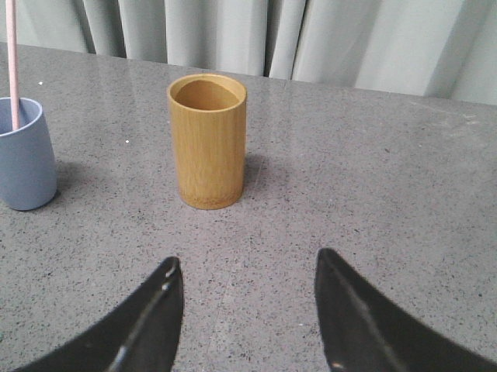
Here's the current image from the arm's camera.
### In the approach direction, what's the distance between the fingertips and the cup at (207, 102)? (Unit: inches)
13.2 in.

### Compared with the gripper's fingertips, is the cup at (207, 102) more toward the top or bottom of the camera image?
Top.

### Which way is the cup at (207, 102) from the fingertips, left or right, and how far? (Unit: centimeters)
Left by 4.9 cm.

